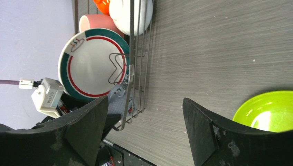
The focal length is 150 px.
Q1. From where this photo was taken, how far away is the lime-green plate near (266, 110), in millimetres? A rough figure will do.
A1. 243 millimeters

Q2. On which side, left or right, of the fingers is the lime-green plate near (266, 110)?
A2. Right

